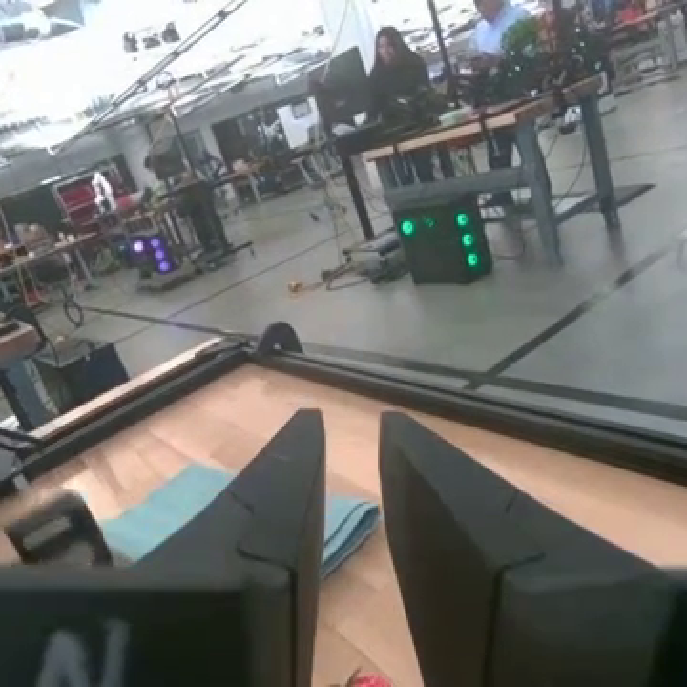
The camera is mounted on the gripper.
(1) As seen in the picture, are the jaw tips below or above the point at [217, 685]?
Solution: above
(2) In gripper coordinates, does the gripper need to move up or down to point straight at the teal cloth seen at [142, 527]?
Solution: down
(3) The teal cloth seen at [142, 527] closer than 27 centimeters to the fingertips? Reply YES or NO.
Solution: NO
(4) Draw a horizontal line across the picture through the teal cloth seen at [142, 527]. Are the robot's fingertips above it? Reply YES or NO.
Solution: YES
